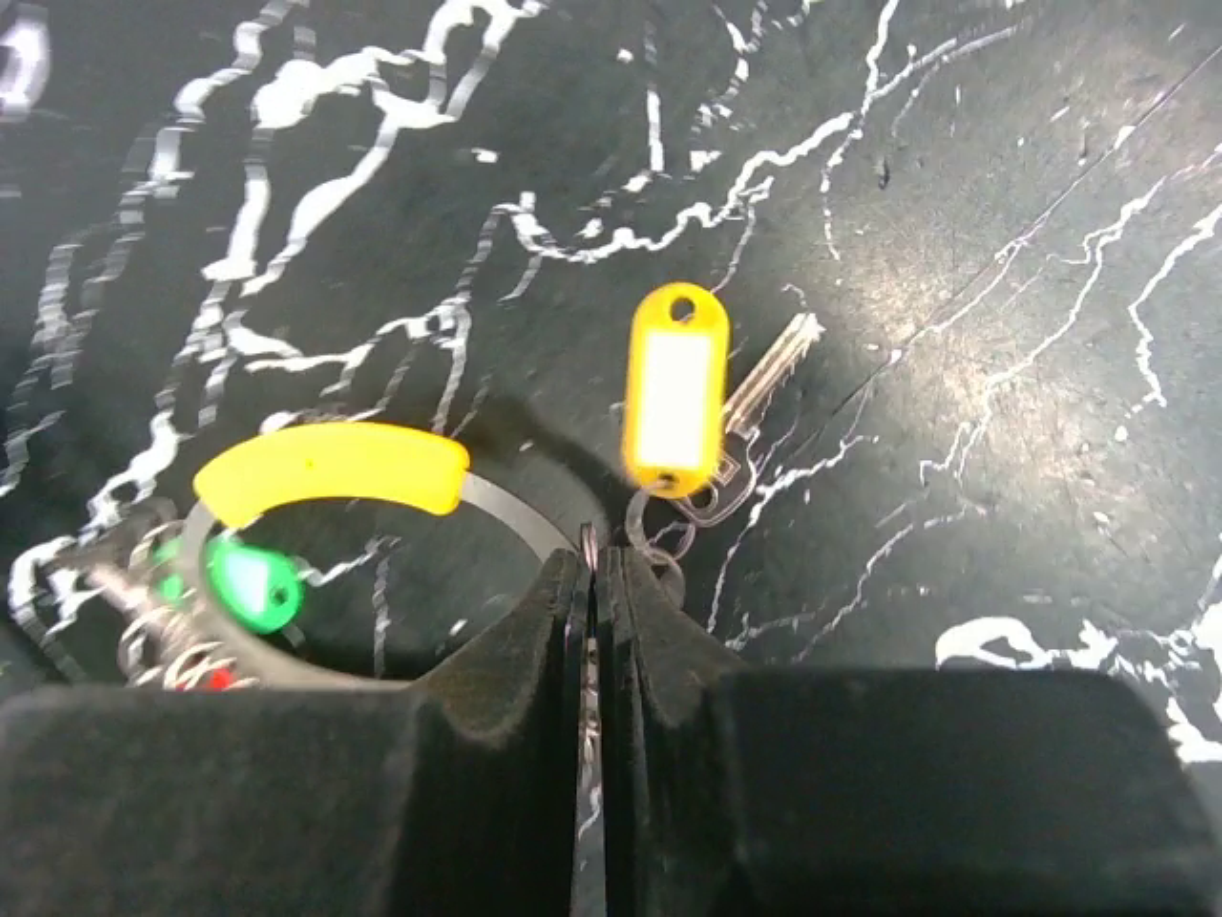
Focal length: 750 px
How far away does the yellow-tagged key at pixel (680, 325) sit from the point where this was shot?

169 millimetres

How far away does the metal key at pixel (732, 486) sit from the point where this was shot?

176 millimetres

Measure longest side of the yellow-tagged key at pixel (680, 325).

49 millimetres

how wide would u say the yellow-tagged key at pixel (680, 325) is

22 millimetres

